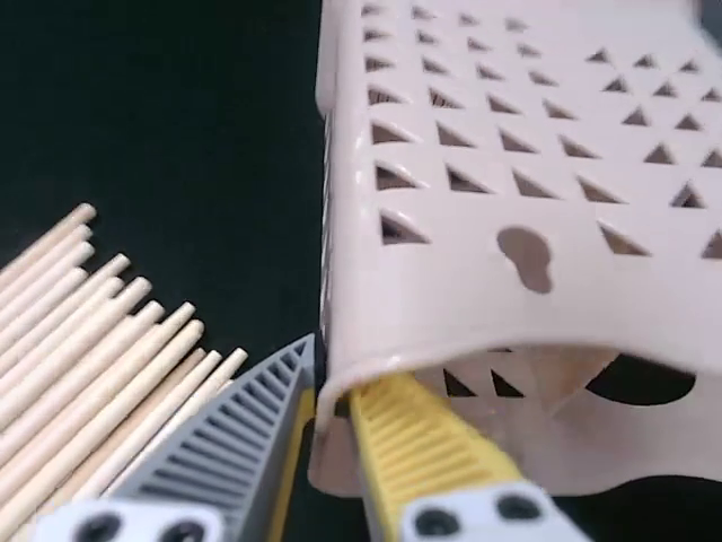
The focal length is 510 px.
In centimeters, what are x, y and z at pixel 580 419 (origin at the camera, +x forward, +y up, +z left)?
(17.3, -5.2, -7.8)

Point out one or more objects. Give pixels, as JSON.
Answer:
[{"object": "basket", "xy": [530, 169]}]

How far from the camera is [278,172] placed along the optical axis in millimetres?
216

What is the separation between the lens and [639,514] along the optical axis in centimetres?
16.7

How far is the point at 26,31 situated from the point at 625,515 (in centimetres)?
31.5

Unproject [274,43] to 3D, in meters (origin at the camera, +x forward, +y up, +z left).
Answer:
(0.254, 0.110, 0.036)

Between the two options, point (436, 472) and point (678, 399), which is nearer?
point (436, 472)

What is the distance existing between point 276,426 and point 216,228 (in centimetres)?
11.9

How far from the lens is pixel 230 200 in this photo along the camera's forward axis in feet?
0.679

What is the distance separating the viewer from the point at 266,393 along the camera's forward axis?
0.106m

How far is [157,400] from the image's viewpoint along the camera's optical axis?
165 millimetres

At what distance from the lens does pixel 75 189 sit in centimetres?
20.1

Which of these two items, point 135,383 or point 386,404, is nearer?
point 386,404

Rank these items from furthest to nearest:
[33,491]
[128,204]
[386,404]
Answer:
[128,204] > [33,491] > [386,404]

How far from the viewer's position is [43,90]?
223mm

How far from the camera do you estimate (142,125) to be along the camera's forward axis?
0.220m

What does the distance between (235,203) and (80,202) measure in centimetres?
5.8
